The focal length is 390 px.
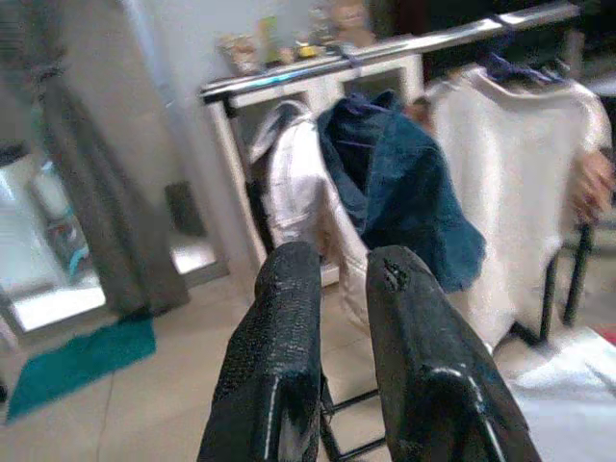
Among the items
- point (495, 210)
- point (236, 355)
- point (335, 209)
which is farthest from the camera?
point (495, 210)

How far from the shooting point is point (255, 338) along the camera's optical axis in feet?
0.214

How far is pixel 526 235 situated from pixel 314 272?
0.902m

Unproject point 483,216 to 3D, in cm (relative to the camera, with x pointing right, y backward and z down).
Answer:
(37.5, -84.8, -3.0)

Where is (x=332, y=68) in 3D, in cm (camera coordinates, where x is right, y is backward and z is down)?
(3.8, -67.8, -28.0)

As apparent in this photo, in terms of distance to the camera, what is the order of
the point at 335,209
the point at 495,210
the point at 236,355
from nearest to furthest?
1. the point at 236,355
2. the point at 335,209
3. the point at 495,210

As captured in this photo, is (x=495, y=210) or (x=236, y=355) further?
(x=495, y=210)

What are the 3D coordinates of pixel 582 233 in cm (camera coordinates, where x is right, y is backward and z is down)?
(70.4, -100.7, 0.9)

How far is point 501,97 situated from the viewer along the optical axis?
30.14 inches

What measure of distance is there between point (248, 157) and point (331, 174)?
155mm

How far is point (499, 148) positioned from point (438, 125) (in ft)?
0.432

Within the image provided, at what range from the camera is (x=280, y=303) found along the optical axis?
2.73 inches

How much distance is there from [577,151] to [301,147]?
55.4cm

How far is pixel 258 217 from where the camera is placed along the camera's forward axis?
0.723 metres

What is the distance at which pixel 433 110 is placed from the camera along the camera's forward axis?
82.8 centimetres

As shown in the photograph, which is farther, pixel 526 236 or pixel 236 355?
pixel 526 236

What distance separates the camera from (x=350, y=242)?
595 millimetres

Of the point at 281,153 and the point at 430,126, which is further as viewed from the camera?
the point at 430,126

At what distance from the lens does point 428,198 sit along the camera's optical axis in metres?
0.663

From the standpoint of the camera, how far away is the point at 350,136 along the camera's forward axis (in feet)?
2.441

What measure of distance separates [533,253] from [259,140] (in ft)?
2.102

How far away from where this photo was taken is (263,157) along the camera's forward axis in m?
0.693

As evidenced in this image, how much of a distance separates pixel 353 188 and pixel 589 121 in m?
0.455
